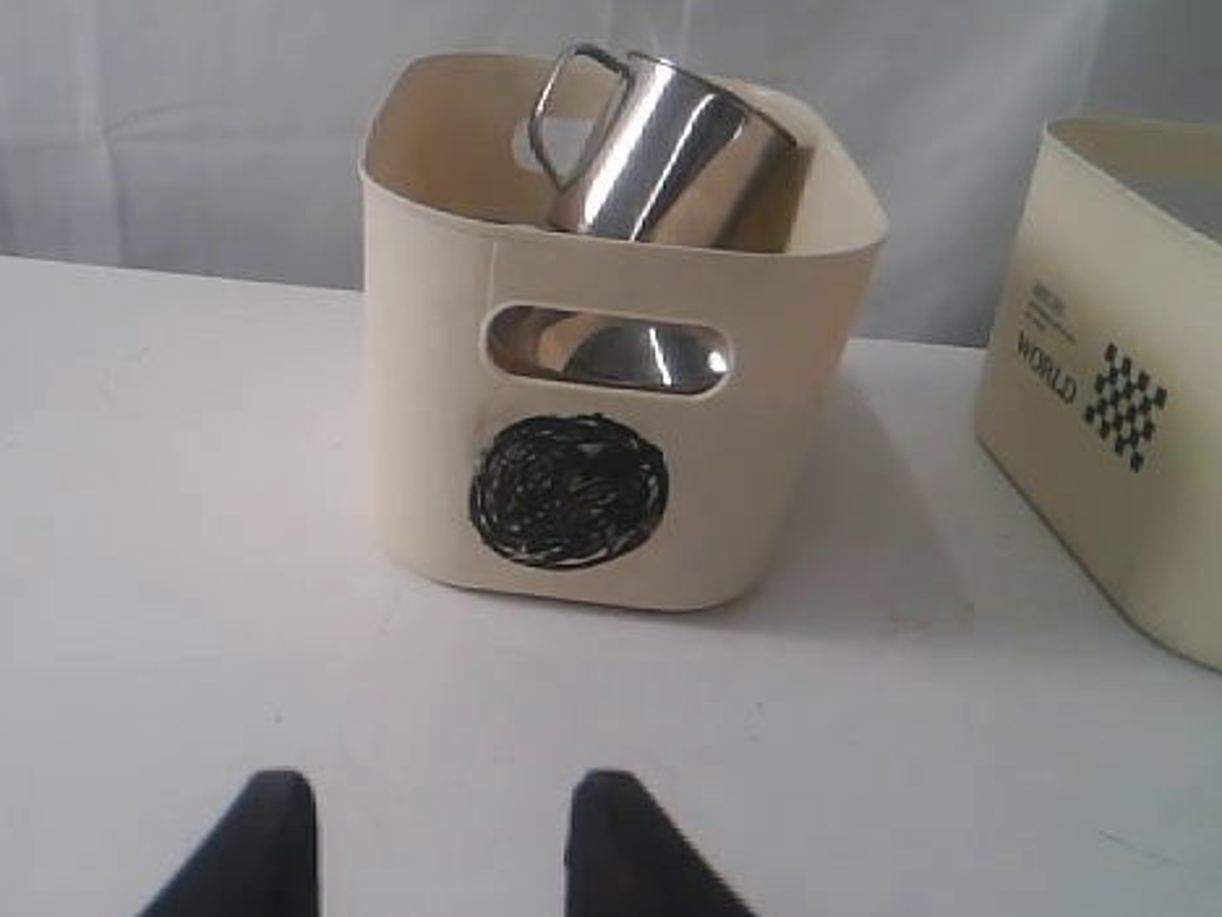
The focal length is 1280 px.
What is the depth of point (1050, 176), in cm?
55.5
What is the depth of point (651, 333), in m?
0.427
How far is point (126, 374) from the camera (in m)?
0.613
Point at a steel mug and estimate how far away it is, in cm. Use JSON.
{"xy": [677, 158], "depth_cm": 52.6}
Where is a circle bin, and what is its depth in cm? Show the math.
Location: (531, 484)
Endpoints: (368, 308), (837, 362)
Apparent size = √((837 − 368)² + (362 − 308)²) = 472 px
True size ≈ 15.5 cm
Distance from the camera = focal length × true size / apparent size = 1280 × 15.5 / 472 = 42.0 cm
